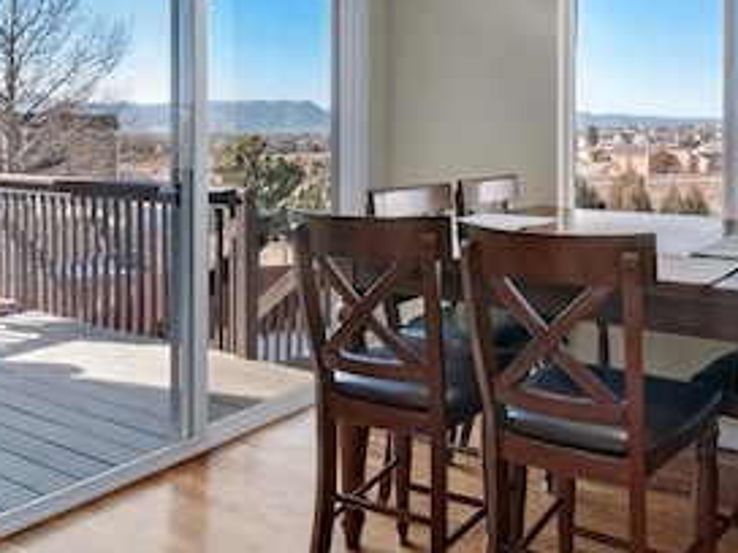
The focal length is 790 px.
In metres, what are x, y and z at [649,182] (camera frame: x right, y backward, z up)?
(1.20, -3.17, 0.39)

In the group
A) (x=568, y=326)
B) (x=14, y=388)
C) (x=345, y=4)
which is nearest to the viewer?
(x=568, y=326)

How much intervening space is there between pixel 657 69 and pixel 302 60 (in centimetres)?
159

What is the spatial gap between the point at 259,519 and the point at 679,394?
1475 millimetres

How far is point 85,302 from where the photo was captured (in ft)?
10.3

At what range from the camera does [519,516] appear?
219 centimetres

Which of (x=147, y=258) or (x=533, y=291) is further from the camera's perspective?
(x=147, y=258)

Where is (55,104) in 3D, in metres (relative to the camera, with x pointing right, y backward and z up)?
(-1.00, -2.79, 0.59)

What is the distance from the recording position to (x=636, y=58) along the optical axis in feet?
10.3

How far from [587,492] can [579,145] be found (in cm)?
146

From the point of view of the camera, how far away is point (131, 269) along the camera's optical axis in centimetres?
317

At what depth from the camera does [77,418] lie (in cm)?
326

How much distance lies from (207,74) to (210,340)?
104cm

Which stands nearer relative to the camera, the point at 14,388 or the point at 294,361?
the point at 14,388

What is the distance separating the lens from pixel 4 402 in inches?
122

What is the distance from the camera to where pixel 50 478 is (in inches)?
118

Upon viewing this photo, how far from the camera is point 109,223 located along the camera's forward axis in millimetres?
3081

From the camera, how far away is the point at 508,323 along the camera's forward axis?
2.63 meters

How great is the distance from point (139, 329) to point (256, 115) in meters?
0.95

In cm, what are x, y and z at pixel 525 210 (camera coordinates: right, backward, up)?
(68, -333, 29)

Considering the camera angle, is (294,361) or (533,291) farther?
(294,361)

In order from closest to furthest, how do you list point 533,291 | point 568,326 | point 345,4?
1. point 568,326
2. point 533,291
3. point 345,4

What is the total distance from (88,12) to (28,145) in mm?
495
